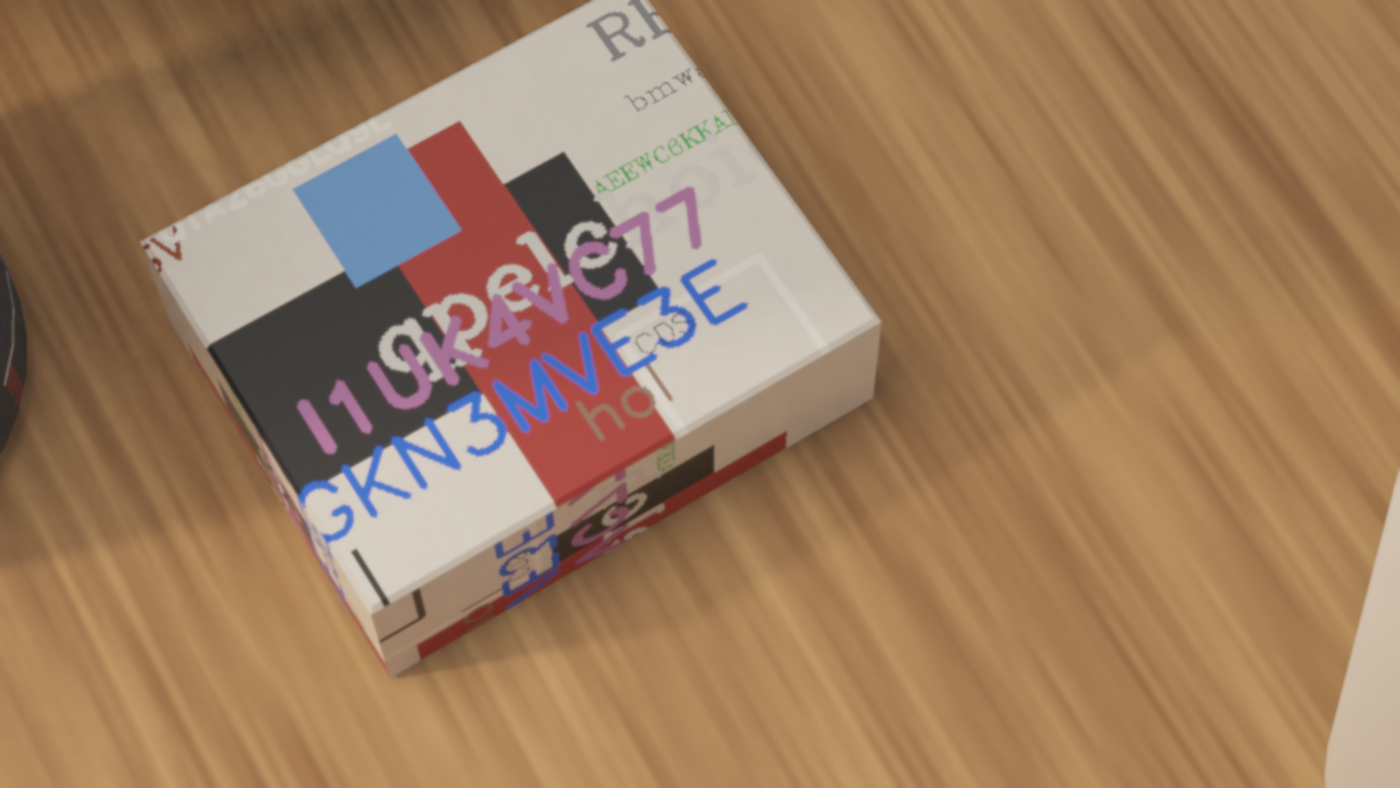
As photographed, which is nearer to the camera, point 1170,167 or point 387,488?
point 387,488

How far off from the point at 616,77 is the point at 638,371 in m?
0.048

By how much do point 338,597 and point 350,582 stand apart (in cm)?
2.9

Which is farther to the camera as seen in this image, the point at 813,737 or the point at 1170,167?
the point at 1170,167

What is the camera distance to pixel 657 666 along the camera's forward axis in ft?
1.440

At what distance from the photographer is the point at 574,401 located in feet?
1.398

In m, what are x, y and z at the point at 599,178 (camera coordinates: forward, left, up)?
(0.441, 0.015, 0.032)

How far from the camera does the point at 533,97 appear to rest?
447 mm

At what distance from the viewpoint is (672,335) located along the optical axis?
43.0 centimetres

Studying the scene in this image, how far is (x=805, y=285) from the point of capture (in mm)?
433

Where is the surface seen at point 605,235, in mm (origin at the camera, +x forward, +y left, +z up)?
(437, 14, 23)

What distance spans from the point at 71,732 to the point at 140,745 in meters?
0.010

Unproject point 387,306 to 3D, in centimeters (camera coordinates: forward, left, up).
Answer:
(43.2, 4.5, 1.3)

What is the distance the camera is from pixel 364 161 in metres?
0.442

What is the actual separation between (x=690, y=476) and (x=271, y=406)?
62 millimetres

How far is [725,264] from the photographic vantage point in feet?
1.427

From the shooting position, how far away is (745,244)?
436 mm

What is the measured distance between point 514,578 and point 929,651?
0.062 m

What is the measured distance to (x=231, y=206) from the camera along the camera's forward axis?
17.30 inches

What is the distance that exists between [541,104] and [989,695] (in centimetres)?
10.9
